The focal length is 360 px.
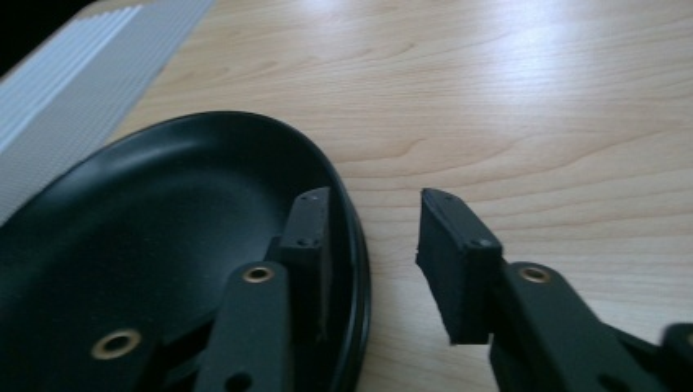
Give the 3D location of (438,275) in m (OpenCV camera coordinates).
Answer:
(0.023, 0.020, 0.090)

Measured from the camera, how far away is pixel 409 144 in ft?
0.670

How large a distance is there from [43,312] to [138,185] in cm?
7.7

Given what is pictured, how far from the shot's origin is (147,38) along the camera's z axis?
0.426 meters

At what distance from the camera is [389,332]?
0.486ft

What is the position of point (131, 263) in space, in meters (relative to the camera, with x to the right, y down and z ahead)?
(-0.113, 0.036, 0.186)

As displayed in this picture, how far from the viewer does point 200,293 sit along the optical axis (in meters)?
0.166

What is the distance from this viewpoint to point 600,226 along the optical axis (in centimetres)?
14.7

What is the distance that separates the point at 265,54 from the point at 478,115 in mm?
202

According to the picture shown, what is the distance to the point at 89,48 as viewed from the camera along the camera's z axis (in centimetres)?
46.8

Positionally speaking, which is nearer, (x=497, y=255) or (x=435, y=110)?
(x=497, y=255)

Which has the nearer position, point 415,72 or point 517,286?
point 517,286

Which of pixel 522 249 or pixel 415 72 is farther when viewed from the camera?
pixel 415 72

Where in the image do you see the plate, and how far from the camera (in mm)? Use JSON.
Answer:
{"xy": [164, 221], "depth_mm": 193}

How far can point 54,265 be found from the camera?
0.190 meters

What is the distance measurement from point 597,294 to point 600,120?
9.3 centimetres

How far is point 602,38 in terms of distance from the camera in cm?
20.7
